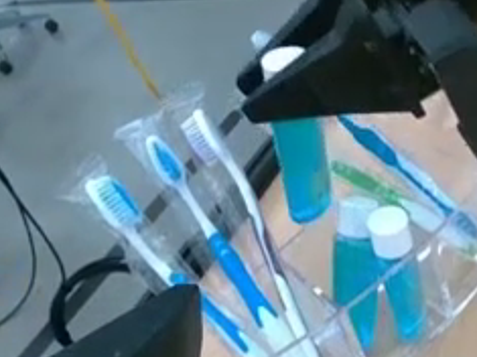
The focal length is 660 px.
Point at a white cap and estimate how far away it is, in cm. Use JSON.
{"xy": [388, 222], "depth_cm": 35.8}
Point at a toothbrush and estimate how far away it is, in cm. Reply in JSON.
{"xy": [167, 165], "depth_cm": 35.0}
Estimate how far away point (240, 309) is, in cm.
36.5
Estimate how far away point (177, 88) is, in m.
2.633
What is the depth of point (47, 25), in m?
3.515
